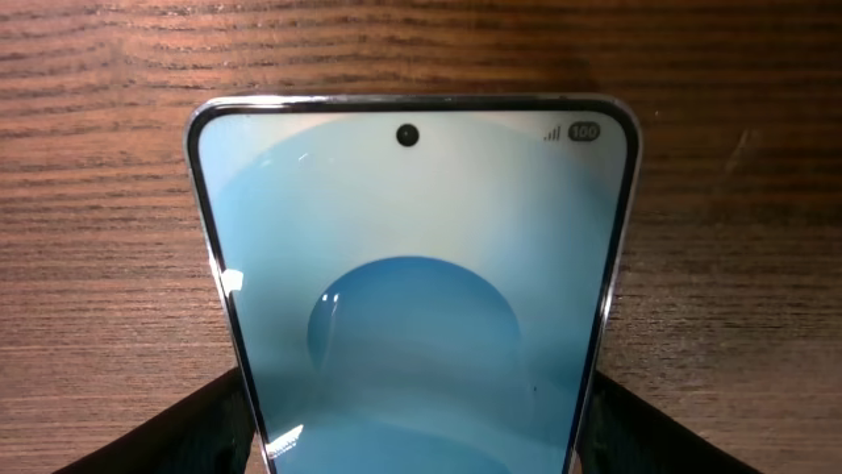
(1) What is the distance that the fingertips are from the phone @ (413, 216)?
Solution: About 1.7 inches
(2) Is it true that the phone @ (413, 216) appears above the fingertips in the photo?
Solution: Yes
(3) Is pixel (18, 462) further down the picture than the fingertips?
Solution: Yes
